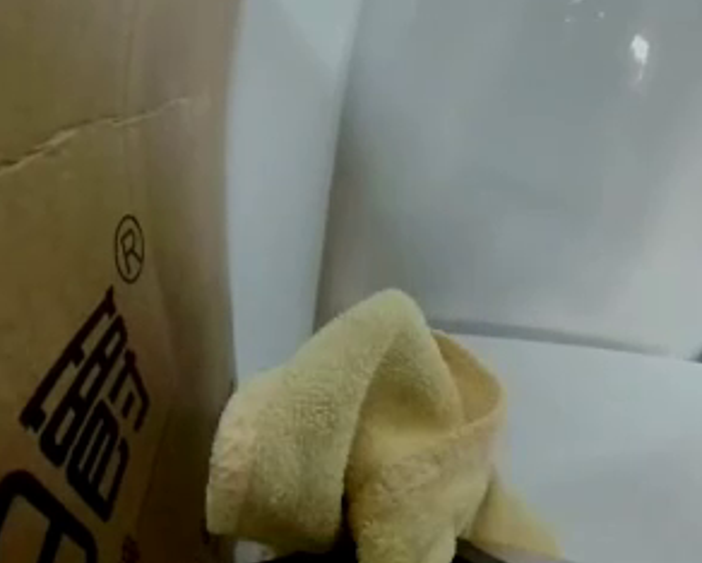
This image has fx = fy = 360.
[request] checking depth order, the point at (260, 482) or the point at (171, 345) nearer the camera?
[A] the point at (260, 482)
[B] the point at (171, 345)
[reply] A
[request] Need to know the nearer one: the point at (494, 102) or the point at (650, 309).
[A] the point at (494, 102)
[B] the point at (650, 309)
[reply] A
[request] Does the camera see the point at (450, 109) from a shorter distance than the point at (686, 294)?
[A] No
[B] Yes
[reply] B
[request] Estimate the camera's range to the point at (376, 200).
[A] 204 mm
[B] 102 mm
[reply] A
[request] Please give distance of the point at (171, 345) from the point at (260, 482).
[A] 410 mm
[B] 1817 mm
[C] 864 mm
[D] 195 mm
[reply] D
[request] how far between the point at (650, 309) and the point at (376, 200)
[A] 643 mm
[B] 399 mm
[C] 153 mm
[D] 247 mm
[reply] D
